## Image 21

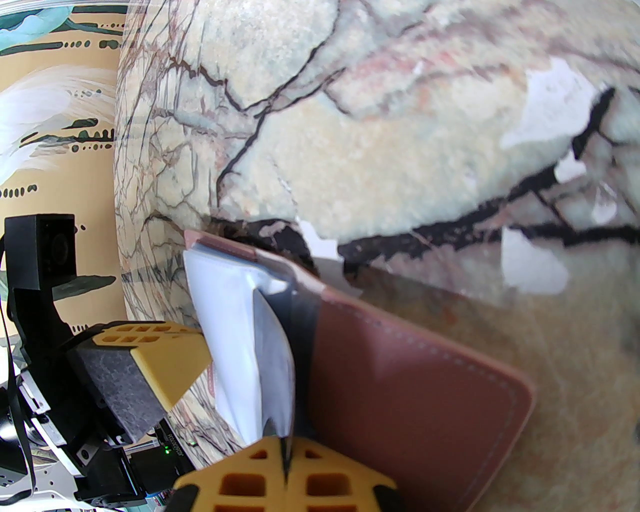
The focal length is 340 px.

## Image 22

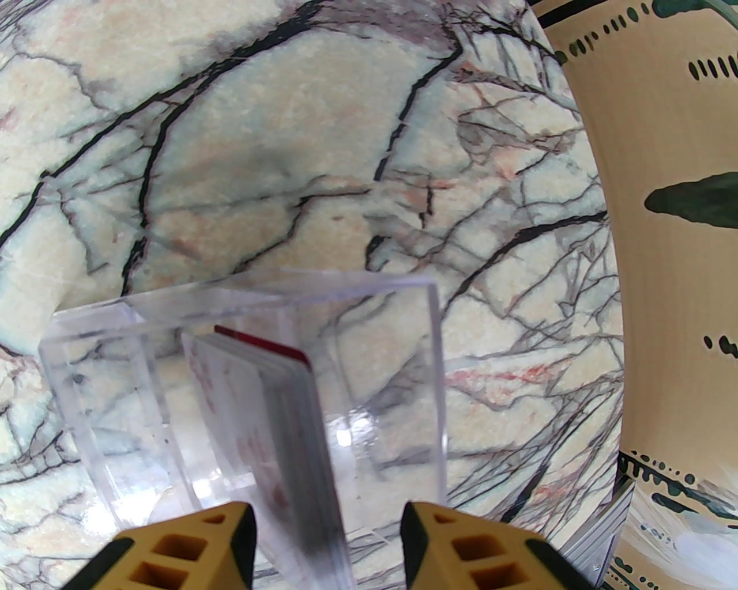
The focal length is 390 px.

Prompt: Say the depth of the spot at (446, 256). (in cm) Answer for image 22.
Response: 15.8 cm

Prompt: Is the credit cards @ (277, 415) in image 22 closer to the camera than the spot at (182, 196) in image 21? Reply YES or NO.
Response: YES

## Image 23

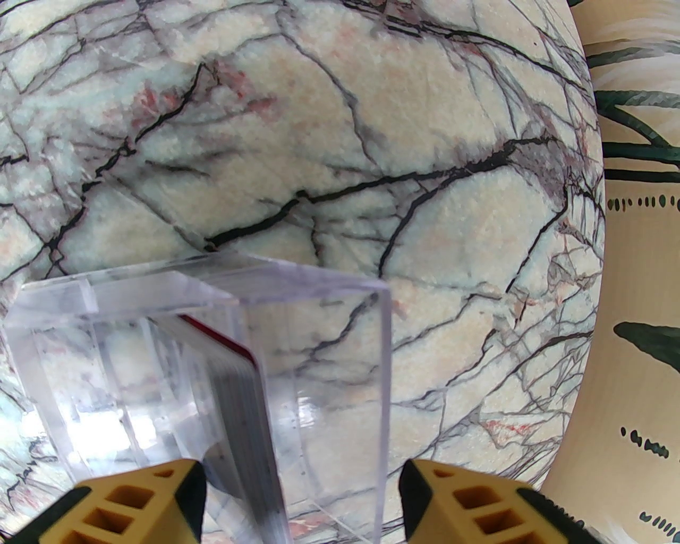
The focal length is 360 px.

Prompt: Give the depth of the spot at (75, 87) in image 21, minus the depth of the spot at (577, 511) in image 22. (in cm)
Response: 21.8 cm

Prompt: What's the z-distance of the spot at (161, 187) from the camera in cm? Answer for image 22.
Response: 12.3 cm

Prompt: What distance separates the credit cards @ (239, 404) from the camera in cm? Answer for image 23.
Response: 6.7 cm

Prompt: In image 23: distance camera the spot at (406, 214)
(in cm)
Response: 15.5 cm

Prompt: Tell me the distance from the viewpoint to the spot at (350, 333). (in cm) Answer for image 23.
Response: 15.6 cm

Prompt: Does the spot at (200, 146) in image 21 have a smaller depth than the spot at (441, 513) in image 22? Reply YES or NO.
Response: NO

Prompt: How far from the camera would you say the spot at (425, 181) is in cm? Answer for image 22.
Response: 15.1 cm

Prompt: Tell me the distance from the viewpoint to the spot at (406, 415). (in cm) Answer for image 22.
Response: 16.3 cm

